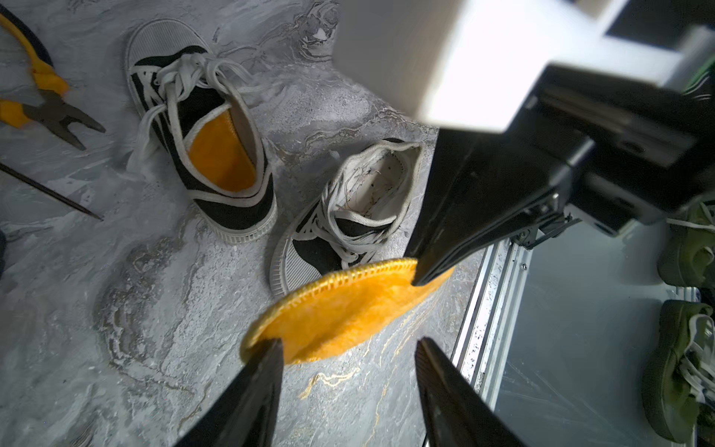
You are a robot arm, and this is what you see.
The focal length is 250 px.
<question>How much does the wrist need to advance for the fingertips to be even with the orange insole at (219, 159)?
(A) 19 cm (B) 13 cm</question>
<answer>A</answer>
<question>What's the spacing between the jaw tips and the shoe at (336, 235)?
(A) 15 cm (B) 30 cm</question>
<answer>A</answer>
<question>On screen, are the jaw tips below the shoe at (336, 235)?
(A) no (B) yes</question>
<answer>B</answer>
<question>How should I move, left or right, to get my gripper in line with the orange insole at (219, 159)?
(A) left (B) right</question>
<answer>A</answer>
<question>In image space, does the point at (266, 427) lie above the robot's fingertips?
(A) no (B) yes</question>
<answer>A</answer>
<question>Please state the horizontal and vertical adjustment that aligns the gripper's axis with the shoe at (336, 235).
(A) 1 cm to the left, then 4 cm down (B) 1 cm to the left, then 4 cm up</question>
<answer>A</answer>
